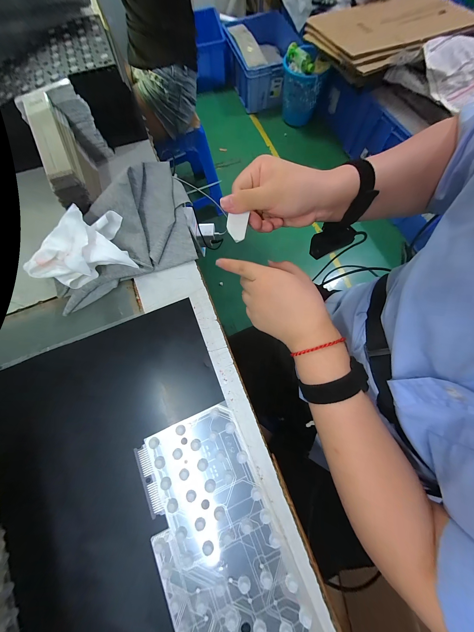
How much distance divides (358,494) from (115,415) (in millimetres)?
306

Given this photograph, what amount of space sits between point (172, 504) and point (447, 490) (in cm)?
25.3

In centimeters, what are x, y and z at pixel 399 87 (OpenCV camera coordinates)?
(87.4, -123.1, 114.6)

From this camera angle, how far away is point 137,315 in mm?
257

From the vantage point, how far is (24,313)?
26.6 centimetres

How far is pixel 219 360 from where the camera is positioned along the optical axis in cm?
23.8

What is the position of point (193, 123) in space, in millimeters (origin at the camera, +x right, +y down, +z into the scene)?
(-175, -782, 863)

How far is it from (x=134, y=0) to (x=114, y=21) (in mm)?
121

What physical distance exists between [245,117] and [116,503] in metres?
2.632

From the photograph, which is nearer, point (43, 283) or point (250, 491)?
point (250, 491)

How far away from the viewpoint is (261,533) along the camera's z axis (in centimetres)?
19.3

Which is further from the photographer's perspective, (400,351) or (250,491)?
(400,351)

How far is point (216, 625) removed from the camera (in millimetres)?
177

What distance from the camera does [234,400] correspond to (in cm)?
22.5

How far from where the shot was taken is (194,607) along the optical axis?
181 millimetres

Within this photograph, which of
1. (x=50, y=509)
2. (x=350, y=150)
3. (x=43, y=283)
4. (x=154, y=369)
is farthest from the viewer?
(x=350, y=150)

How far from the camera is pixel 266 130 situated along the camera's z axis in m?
1.491

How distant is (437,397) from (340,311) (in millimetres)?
216

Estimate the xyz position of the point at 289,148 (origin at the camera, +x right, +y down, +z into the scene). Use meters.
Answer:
(0.394, -1.255, 1.596)

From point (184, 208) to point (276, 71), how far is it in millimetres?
1709

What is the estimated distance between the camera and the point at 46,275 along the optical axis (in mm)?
251

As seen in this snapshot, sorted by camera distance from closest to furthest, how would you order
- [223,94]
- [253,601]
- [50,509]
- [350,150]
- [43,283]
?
1. [253,601]
2. [50,509]
3. [43,283]
4. [350,150]
5. [223,94]

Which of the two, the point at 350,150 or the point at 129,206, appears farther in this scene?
the point at 350,150
